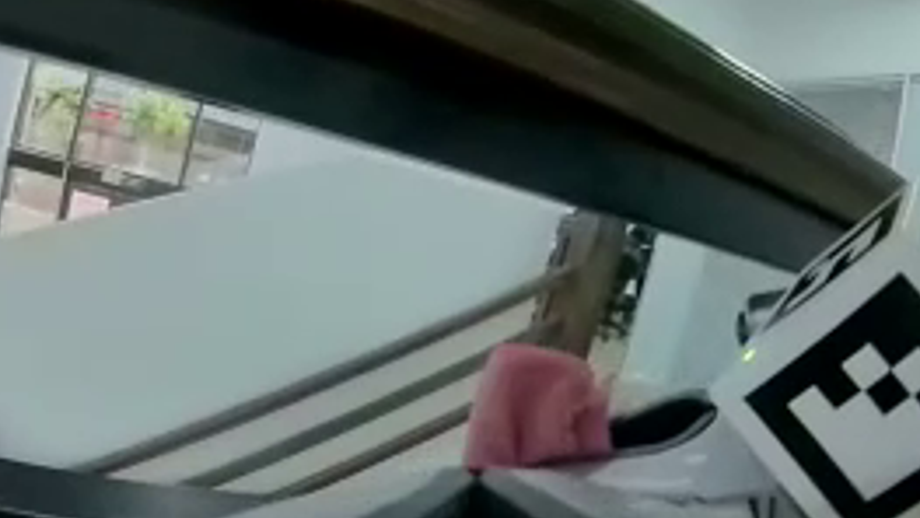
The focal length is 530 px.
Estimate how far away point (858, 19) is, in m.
2.592
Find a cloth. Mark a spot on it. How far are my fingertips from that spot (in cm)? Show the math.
Where the fingertips would meet: at (505, 468), depth ≈ 11.0 cm
Cloth: at (533, 411), depth ≈ 21.6 cm
Forward = object depth - fingertip depth = 21.6 - 11.0 = 10.6 cm
Right of the fingertips ≈ 1.9 cm
Down from the fingertips ≈ 2.6 cm
Distance = √(forward² + right² + down²) = √(10.6² + 1.9² + 2.6²) = 11.1 cm
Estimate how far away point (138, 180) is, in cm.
589.6
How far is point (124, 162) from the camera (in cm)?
581.4
